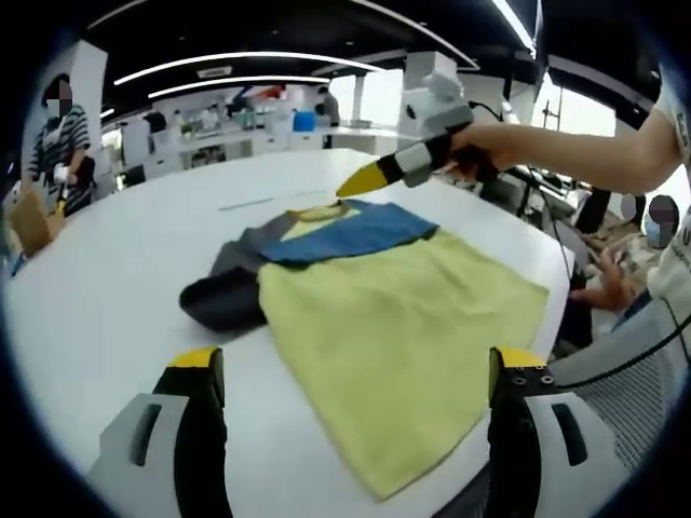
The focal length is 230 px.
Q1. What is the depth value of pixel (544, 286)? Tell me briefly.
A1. Looks like 29.3 centimeters.

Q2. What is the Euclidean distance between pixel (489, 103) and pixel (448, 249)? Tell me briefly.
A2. 458.8 centimeters or so.

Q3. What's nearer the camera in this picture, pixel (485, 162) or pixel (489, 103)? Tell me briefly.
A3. Should be pixel (485, 162).

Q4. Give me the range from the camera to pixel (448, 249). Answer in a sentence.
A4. The depth is 35.8 centimeters.

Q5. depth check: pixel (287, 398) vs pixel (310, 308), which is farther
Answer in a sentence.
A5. Pixel (310, 308) is the farther one.

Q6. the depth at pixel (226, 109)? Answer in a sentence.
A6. It's about 411.6 centimeters away.

